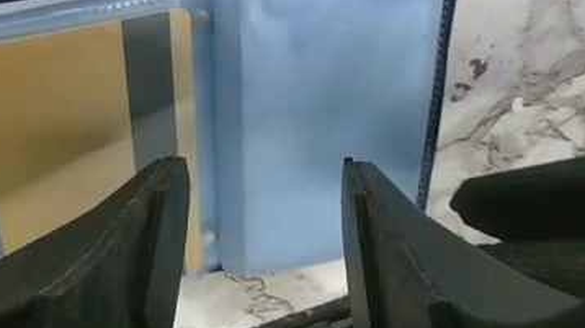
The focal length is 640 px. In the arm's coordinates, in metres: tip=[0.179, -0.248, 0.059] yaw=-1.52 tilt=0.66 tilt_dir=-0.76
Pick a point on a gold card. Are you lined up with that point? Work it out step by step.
Gold card: pixel (51, 128)
Going straight down, the gripper lands at: (204, 114)
Offset right in the picture ≈ -0.041 m
Offset up in the picture ≈ 0.008 m, after correcting for the viewing angle (in raw pixels, the point is below the landing spot)
Picture right, in the arm's axes = (cos(yaw), sin(yaw)) = (cos(-1.52), sin(-1.52)) = (0.051, -0.999)
Picture up, in the arm's axes = (-sin(yaw), cos(yaw)) = (0.999, 0.051)
Move = offset right * picture right + offset up * picture up = -0.041 * (0.051, -0.999) + 0.008 * (0.999, 0.051) = (0.006, 0.041) m
Goal = tip + move = (0.179, -0.248) + (0.006, 0.041) = (0.185, -0.207) m
Length of the move = sqrt(0.006^2 + 0.041^2) = 0.041 m
Lined up (within 0.02 m)? 0.041 >= 0.02, so no
